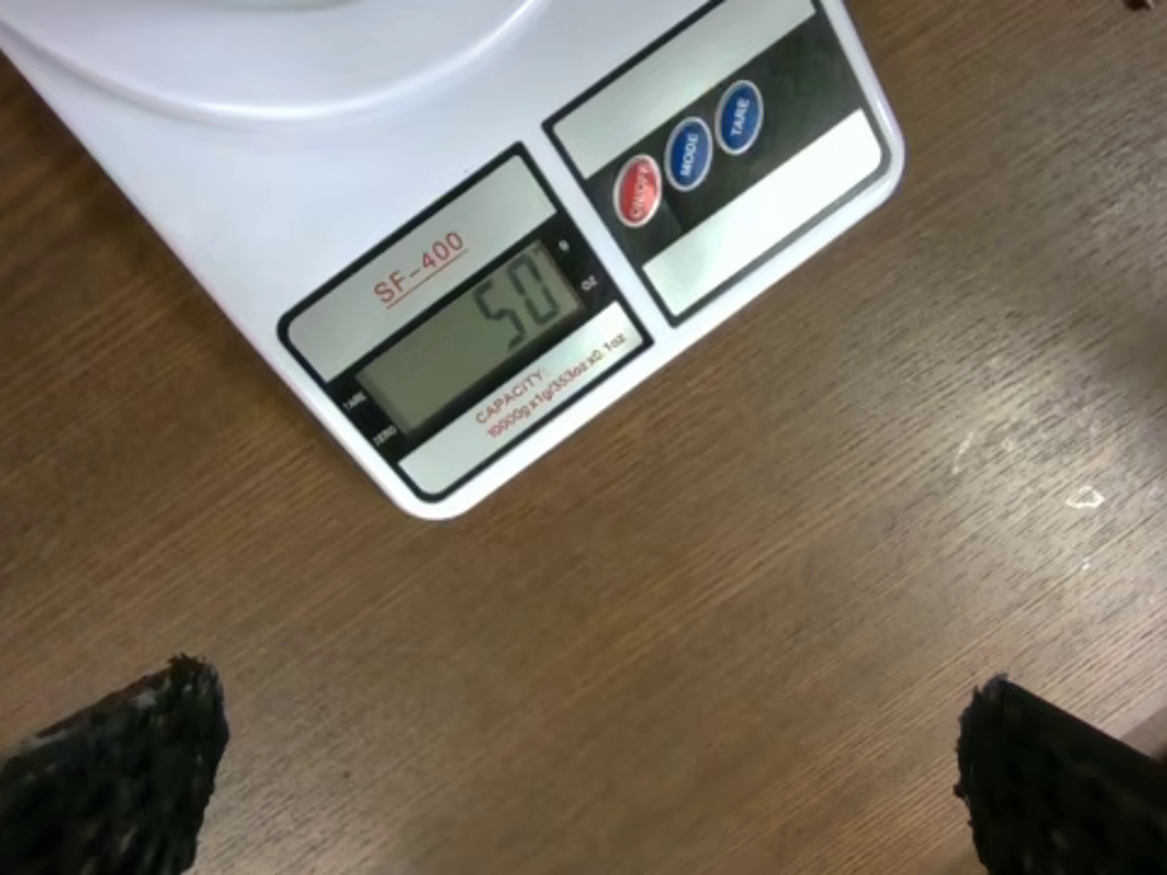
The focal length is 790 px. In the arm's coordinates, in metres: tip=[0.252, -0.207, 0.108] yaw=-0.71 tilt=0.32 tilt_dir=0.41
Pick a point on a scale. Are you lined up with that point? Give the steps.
Scale: at (477, 193)
Spot straight below the gripper: (540, 490)
Gap right in the image ≈ -0.015 m
Gap up in the image ≈ 0.073 m
Image right, in the arm's axes = (cos(yaw), sin(yaw)) = (cos(-0.71), sin(-0.71)) = (0.758, -0.652)
Image up, in the arm's axes = (-sin(yaw), cos(yaw)) = (0.652, 0.758)
Move = gap right · image right + gap up · image up = -0.015 · (0.758, -0.652) + 0.073 · (0.652, 0.758) = (0.036, 0.065) m
Target = tip + move = (0.252, -0.207) + (0.036, 0.065) = (0.288, -0.142) m
Length of the move = √(0.036² + 0.065²) = 0.074 m
Lined up (within 0.02 m)? 0.074 ≥ 0.02, so no
